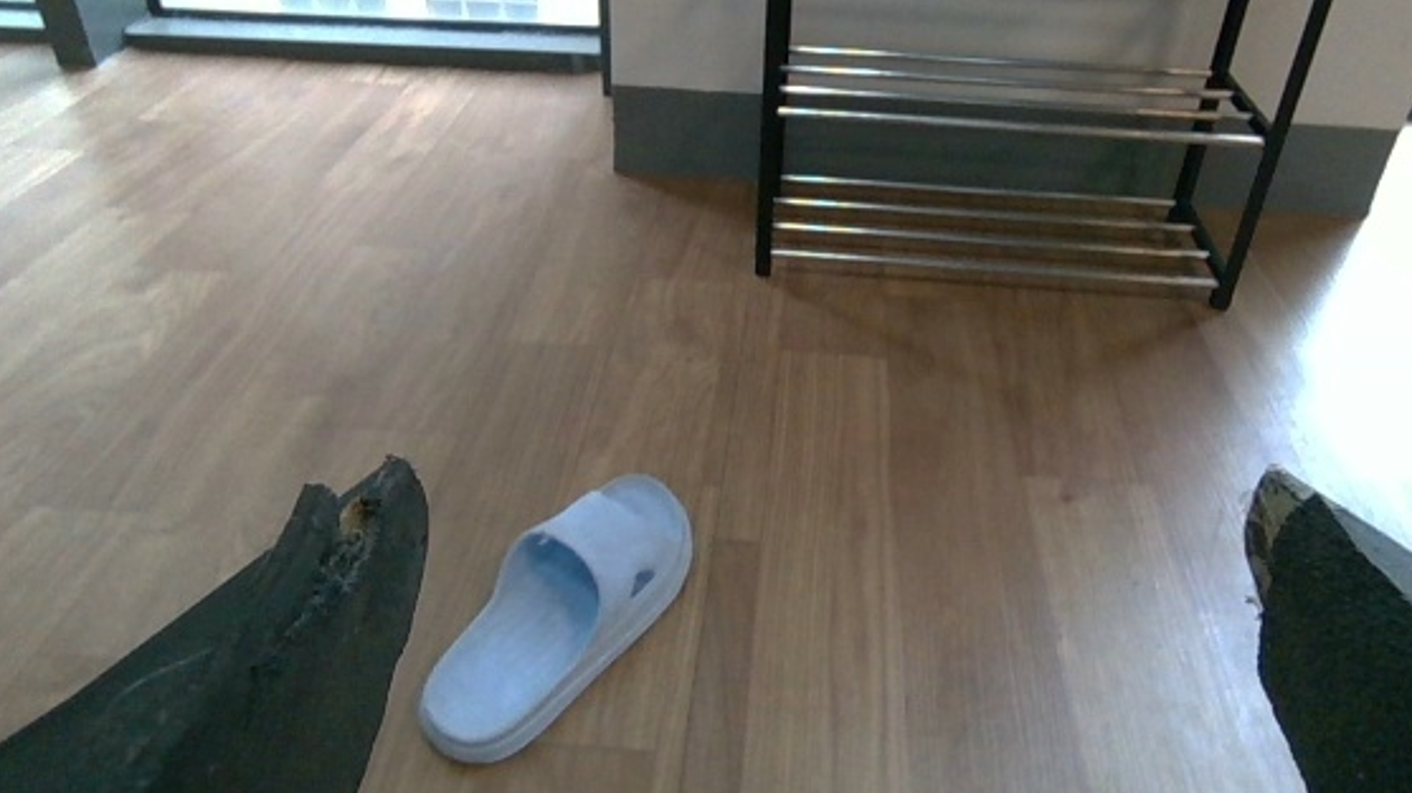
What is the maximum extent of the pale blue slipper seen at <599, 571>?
Roughly 8.6 inches
